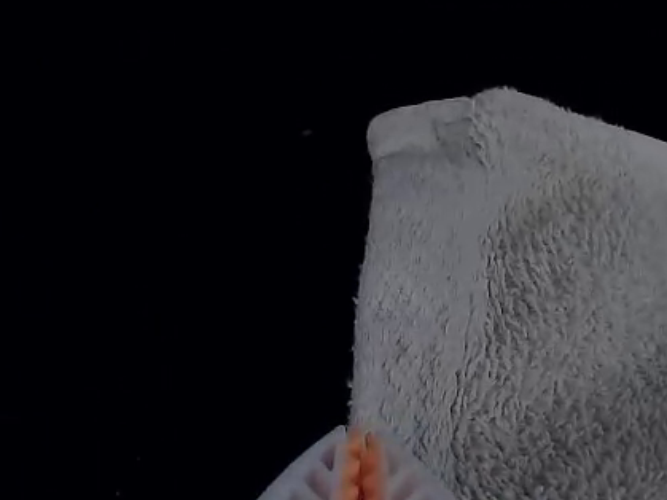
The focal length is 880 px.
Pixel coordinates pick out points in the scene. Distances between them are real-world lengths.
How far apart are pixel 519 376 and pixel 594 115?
9.2cm

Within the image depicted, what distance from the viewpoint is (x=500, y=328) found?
0.169m

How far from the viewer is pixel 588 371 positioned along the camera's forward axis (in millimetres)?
165

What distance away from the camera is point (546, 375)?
0.165 meters

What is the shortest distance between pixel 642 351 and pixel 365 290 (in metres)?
0.062

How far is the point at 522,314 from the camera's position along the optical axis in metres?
0.169

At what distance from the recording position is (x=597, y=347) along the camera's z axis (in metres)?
0.167

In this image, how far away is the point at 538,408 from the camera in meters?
0.163

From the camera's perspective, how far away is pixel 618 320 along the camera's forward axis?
169 mm

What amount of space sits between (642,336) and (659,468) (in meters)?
0.027

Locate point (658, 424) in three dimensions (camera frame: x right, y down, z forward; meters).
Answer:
(0.065, 0.034, 0.162)

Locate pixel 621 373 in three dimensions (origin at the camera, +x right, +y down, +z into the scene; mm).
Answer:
(57, 24, 165)

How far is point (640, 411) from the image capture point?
0.163 meters

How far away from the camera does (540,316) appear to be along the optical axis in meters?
0.169

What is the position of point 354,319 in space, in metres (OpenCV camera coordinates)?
(0.005, 0.016, 0.200)

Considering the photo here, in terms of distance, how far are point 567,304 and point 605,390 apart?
19mm
